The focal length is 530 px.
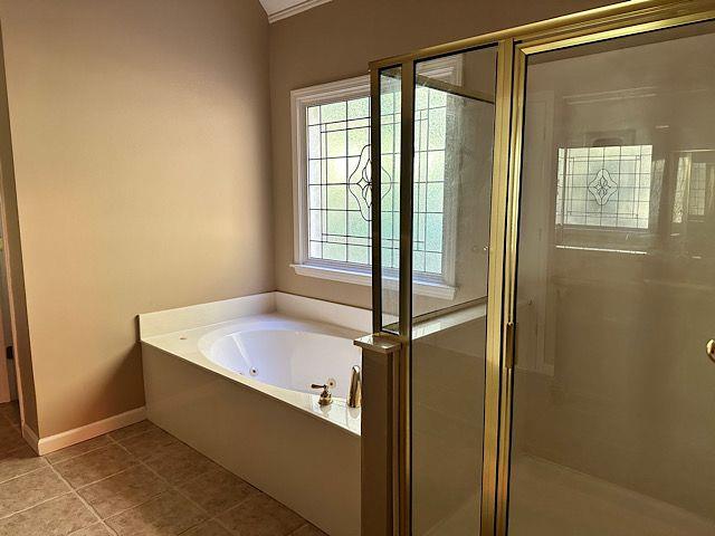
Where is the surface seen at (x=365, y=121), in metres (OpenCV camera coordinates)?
(0.05, -0.90, 3.27)

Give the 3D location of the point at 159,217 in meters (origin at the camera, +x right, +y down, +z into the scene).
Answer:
(-1.18, -0.30, 3.18)

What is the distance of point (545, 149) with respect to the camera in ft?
5.47

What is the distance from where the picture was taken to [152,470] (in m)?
2.67

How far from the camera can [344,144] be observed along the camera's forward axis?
3410 millimetres

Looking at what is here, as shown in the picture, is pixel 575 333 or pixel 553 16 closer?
pixel 575 333

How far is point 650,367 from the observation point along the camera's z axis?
1.73 m

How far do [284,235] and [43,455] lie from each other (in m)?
1.93

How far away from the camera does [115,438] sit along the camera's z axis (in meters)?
3.03

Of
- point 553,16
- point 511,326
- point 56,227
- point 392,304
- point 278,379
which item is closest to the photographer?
point 511,326

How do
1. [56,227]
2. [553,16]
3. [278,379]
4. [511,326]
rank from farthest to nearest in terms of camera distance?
[278,379] → [56,227] → [553,16] → [511,326]

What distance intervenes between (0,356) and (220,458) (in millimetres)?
1838

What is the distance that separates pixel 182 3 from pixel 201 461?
2619 millimetres

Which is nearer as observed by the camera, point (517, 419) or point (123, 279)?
point (517, 419)

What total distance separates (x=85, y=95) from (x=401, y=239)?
6.76 ft

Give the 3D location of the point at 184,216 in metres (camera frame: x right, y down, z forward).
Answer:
(-1.07, -0.32, 3.30)

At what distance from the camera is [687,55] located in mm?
1448

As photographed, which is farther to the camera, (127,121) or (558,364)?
(127,121)

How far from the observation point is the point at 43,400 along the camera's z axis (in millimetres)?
2836

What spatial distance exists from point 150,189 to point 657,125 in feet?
8.55

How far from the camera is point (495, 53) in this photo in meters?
1.50

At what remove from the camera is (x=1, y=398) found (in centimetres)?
355

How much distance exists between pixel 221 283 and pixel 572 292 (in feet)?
7.80
